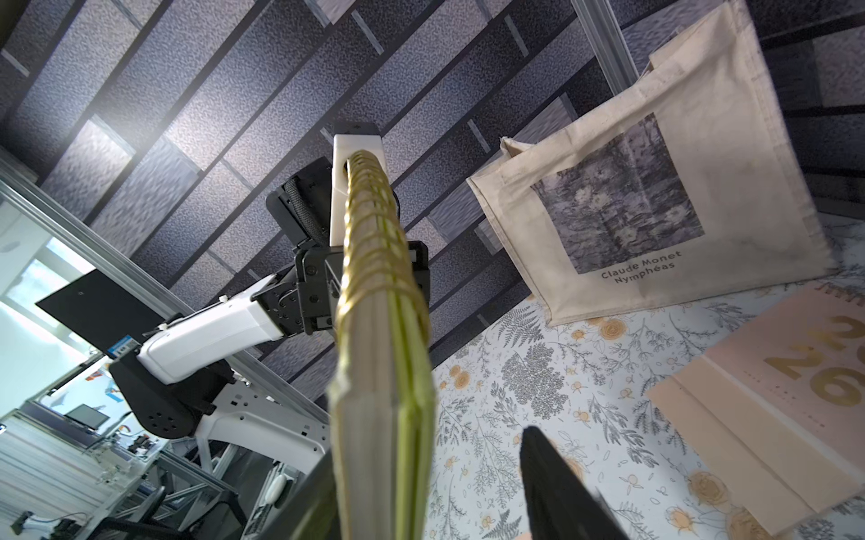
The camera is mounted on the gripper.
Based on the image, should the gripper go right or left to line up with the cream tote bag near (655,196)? right
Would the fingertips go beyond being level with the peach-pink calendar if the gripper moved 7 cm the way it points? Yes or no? no
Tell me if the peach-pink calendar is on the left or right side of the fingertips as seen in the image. right
